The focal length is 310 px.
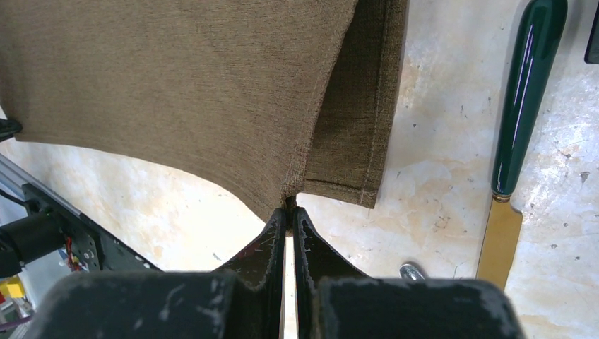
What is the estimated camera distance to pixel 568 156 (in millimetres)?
131

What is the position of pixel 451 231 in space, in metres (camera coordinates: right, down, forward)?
(0.084, 0.033, 0.169)

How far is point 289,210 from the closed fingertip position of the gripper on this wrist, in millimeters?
13

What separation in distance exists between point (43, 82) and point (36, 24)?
0.062m

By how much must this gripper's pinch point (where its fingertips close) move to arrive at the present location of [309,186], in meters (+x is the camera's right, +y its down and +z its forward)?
(0.011, -0.011, 0.054)

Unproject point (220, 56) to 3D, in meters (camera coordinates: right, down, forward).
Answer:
(-0.053, -0.078, 0.205)

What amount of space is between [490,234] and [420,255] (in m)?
0.041

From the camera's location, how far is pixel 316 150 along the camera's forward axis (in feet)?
0.627

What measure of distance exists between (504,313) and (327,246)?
0.219 feet

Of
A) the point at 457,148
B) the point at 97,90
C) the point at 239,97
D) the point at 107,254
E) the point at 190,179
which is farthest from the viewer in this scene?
the point at 107,254

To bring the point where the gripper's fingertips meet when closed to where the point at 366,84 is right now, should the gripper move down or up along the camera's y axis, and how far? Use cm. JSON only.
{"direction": "up", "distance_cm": 6.7}

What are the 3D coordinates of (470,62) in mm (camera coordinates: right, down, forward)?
(77, -49, 137)

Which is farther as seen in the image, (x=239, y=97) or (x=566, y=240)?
(x=239, y=97)

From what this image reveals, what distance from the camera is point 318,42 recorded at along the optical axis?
165mm

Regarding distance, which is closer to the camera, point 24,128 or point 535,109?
point 535,109

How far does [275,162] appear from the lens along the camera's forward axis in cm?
19.8

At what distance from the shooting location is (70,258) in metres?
0.487

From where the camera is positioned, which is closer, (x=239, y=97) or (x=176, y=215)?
(x=239, y=97)

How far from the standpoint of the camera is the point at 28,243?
41.5 centimetres

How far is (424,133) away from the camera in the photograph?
0.158m

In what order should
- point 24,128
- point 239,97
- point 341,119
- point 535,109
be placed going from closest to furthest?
point 535,109 < point 341,119 < point 239,97 < point 24,128

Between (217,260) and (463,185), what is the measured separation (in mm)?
230

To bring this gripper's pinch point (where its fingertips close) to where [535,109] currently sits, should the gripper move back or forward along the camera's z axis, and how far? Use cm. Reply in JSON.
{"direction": "back", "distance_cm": 2.4}

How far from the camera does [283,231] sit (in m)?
0.111

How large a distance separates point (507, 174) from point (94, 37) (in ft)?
1.086

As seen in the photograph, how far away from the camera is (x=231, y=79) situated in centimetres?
20.7

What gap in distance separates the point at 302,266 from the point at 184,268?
0.295 metres
